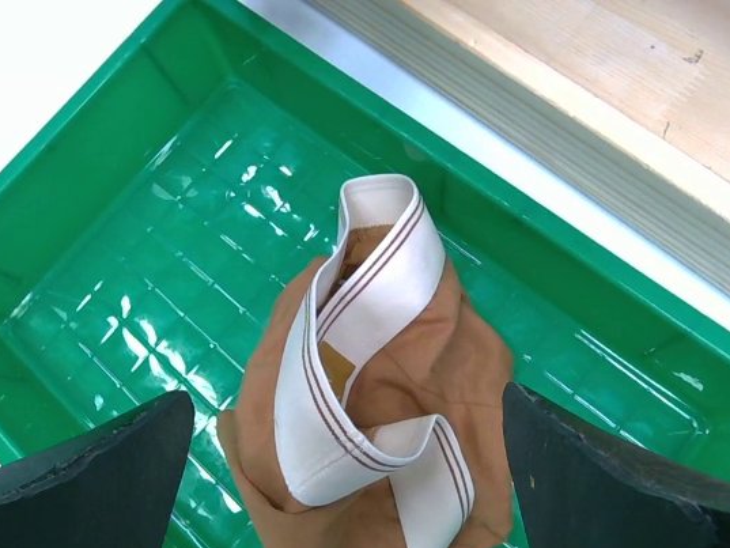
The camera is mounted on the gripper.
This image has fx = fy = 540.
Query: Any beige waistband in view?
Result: Yes.
